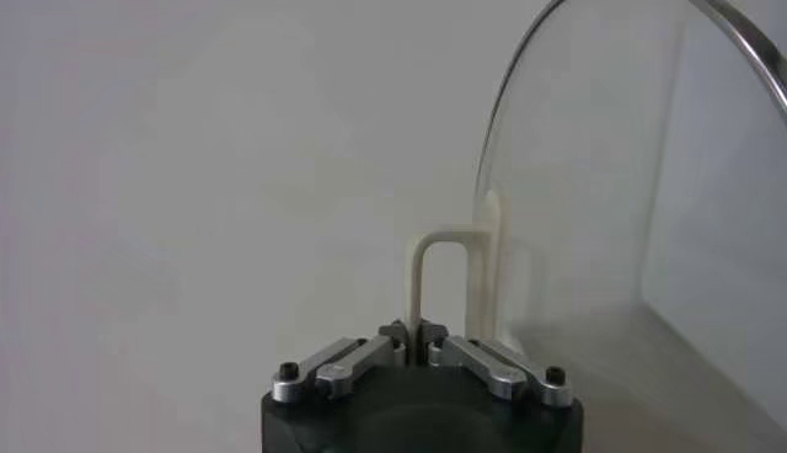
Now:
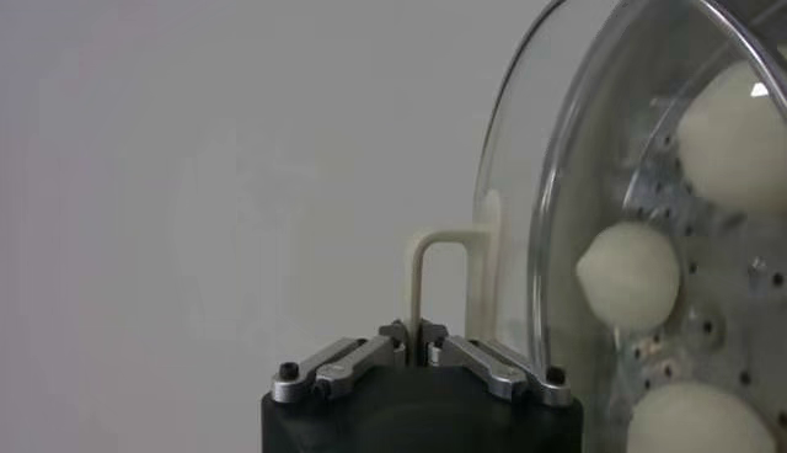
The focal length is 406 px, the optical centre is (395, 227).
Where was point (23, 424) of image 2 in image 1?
[104, 212]
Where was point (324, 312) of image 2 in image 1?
[360, 50]
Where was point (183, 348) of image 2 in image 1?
[227, 113]
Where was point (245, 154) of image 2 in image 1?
out of view
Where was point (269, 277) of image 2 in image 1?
[298, 18]
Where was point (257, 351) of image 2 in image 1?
[300, 106]
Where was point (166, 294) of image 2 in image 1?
[198, 54]
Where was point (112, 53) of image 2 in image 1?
out of view
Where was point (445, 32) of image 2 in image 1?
out of view
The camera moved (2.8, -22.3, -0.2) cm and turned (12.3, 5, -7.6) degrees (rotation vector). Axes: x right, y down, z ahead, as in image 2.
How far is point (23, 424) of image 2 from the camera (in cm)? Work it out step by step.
In image 1: (104, 212)
Lens distortion: small
Corrected for the turn = (104, 212) rotated by (-12.3, -5, 7.6) degrees = (44, 258)
Shift in y = 258 - 424 = -166 px
Pixels from centre = 258 - 227 = 31 px
Depth = (focal length · move down - pixels from centre · move ahead) / shift = (406 · (-22.3) - 31 · (-0.2)) / (-166) = (-9053.8 - (-6.2)) / (-166) = -9047.6 / (-166) = 54.5 cm
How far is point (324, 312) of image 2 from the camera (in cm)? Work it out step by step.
In image 1: (360, 50)
Lens distortion: small
Corrected for the turn = (360, 50) rotated by (-12.3, -5, 7.6) degrees = (344, 140)
Shift in y = 140 - 312 = -172 px
Pixels from centre = 140 - 227 = -87 px
Depth = (focal length · move down - pixels from centre · move ahead) / shift = (406 · (-22.3) - (-87) · (-0.2)) / (-172) = (-9053.8 - 17.4) / (-172) = -9071.2 / (-172) = 52.7 cm
